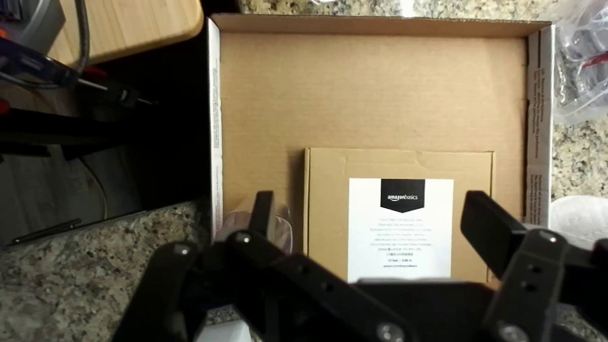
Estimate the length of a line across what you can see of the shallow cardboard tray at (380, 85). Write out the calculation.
Actual span ≈ 40.6 cm
Edge pixels: (211, 131), (550, 138)
Span in the image = √((550 − 211)² + (138 − 131)²) = 339 px
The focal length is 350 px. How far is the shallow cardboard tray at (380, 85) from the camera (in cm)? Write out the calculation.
Distance = focal length × actual span / span in the image = 350 × 40.6 / 339 = 41.9 cm
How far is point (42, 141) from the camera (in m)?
0.803
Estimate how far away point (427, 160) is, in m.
0.420
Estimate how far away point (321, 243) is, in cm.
41.3
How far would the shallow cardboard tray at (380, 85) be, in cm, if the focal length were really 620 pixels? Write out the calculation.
Distance = focal length × actual span / span in the image = 620 × 40.6 / 339 = 74.3 cm
